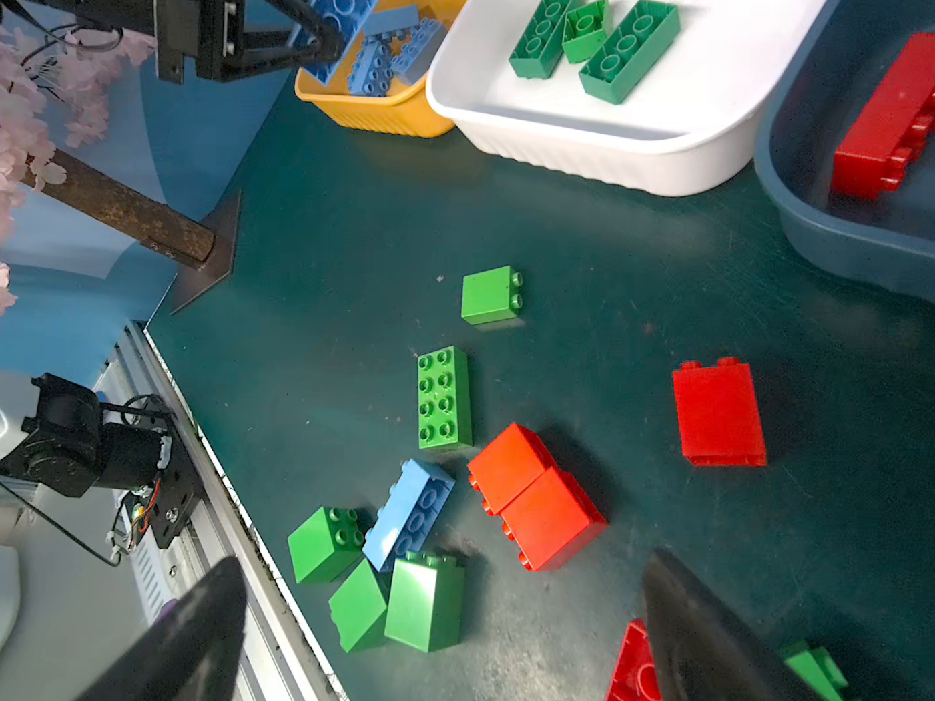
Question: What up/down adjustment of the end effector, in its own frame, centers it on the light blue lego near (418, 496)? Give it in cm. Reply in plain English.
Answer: The up/down move of the end effector in its own frame that lines it up with the light blue lego near (418, 496) is 12.8cm down.

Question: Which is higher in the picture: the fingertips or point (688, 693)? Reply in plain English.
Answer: In the picture, the fingertips appear higher than point (688, 693).

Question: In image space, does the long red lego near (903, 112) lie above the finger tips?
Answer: Yes.

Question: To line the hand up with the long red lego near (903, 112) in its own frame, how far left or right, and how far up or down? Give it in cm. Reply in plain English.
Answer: The in-plane displacement from the gripper axis to the long red lego near (903, 112) amounts to 21.3cm right and 7.5cm up.

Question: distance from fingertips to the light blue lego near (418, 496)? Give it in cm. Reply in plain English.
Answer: The distance separating the light blue lego near (418, 496) from the fingertips is 19.0cm.

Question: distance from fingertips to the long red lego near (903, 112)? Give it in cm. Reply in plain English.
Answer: The distance separating the long red lego near (903, 112) from the fingertips is 27.3cm.

